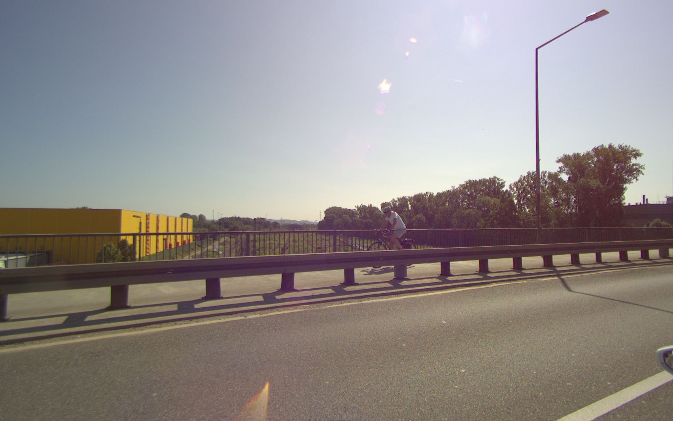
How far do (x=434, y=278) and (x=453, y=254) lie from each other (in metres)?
0.91

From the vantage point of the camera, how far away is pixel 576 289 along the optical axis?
6968mm

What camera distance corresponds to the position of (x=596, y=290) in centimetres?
687

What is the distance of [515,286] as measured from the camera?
23.5 ft

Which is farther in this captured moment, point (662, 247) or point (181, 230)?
point (662, 247)

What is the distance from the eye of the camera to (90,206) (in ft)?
261

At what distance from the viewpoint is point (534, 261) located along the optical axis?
10.2 metres

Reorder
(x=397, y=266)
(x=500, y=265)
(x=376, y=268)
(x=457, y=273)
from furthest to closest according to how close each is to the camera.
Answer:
(x=500, y=265) > (x=376, y=268) > (x=457, y=273) > (x=397, y=266)

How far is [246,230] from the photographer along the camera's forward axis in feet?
28.6

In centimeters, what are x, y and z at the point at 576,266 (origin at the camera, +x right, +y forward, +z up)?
(666, 967, -142)

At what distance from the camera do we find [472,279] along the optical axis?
758 cm

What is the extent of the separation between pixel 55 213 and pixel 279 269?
95.3m

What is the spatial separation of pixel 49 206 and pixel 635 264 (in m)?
99.9

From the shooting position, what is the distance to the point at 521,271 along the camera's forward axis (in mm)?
8729

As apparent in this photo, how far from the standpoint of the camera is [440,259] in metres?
8.26

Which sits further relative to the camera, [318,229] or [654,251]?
[654,251]

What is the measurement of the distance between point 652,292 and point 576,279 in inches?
58.4

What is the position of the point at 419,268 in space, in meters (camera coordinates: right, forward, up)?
(2.06, 8.90, -1.36)

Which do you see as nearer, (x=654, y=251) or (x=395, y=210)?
(x=395, y=210)

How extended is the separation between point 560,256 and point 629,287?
4868mm

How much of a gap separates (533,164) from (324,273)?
37.5 feet

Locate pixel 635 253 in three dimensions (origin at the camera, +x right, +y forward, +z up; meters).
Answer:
(10.81, 12.59, -1.41)

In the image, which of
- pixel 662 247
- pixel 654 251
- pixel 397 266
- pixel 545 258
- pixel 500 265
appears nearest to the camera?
pixel 397 266
